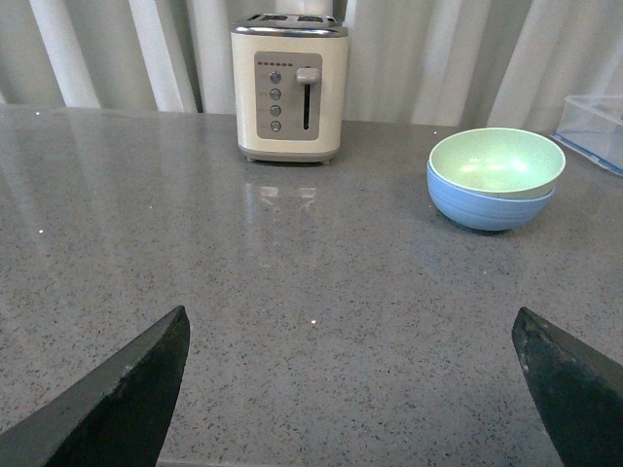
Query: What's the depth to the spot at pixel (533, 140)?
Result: The range from the camera to the spot at pixel (533, 140) is 42.9 centimetres.
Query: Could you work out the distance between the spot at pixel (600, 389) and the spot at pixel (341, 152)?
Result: A straight line from the spot at pixel (600, 389) to the spot at pixel (341, 152) would be 58.6 centimetres long.
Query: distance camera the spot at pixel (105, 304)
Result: The image puts the spot at pixel (105, 304) at a depth of 31.1 centimetres.
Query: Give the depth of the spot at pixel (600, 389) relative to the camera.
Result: The distance from the camera to the spot at pixel (600, 389) is 7.4 centimetres.
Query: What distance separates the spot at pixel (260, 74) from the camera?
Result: The spot at pixel (260, 74) has a depth from the camera of 48.3 centimetres.
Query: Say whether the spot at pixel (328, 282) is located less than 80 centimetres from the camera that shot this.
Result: yes
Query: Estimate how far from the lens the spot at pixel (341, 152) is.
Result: By my estimate, the spot at pixel (341, 152) is 63.4 centimetres from the camera.
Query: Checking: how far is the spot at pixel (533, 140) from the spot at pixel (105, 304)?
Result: The segment joining the spot at pixel (533, 140) and the spot at pixel (105, 304) has a length of 46.0 centimetres.
